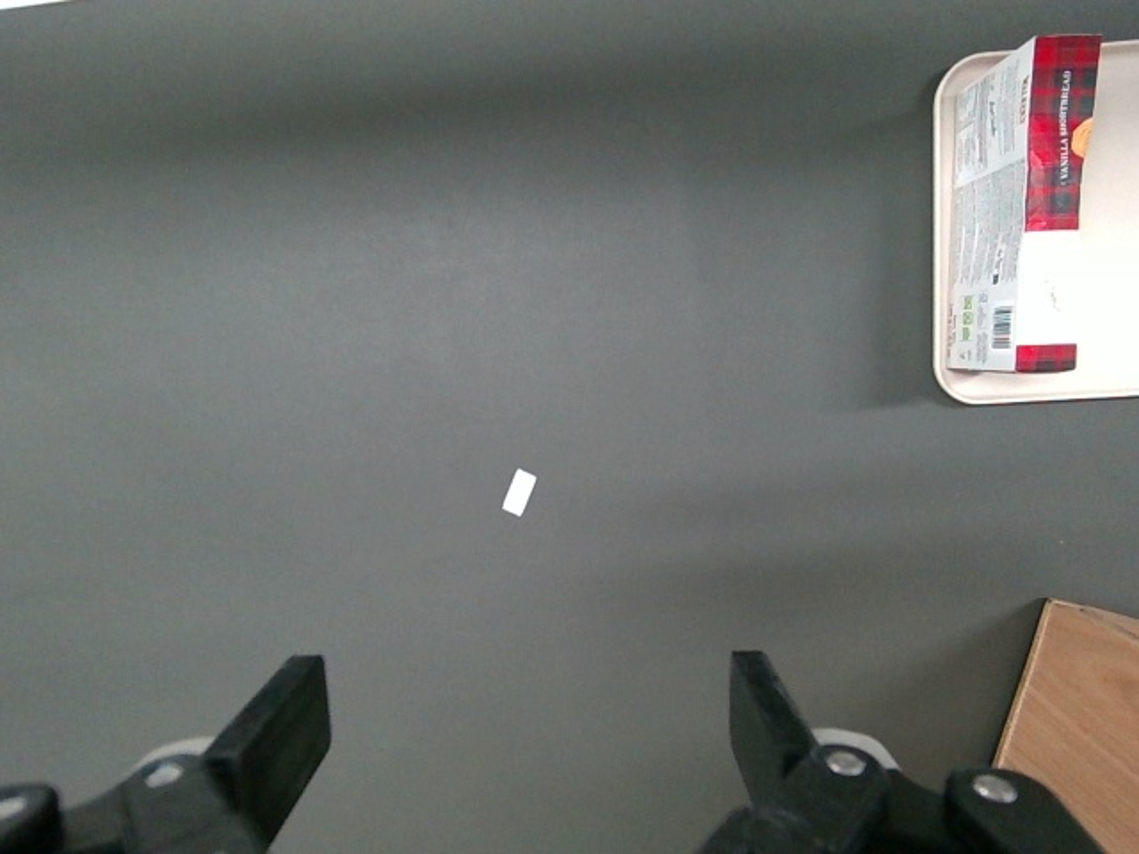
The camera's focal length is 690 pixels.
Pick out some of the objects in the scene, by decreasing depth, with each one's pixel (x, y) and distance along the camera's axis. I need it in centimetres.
small white paper piece: [522, 486]; 56.6 cm
red plaid cookie box: [1024, 128]; 42.1 cm

